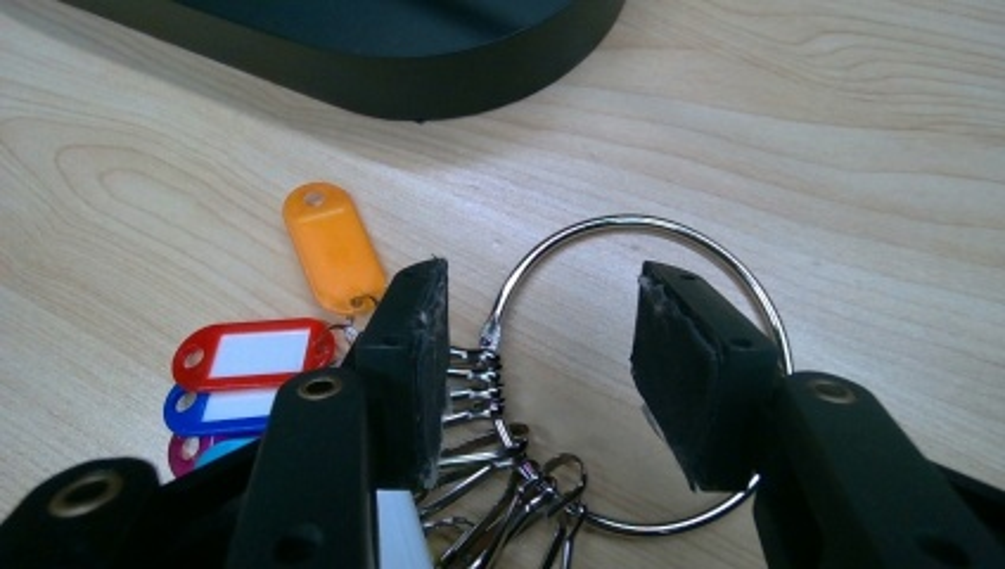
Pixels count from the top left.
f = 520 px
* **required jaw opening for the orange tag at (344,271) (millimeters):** 20
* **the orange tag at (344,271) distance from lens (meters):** 0.15
